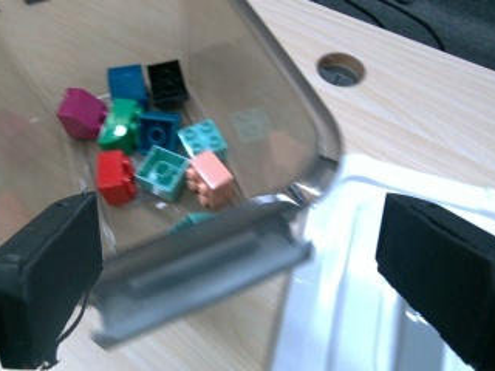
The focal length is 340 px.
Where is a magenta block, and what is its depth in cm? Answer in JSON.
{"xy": [82, 112], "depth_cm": 28.7}
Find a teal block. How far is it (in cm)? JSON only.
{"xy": [164, 166], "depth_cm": 27.3}
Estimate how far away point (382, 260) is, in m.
0.091
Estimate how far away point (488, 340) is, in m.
0.062
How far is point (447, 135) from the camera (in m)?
0.305
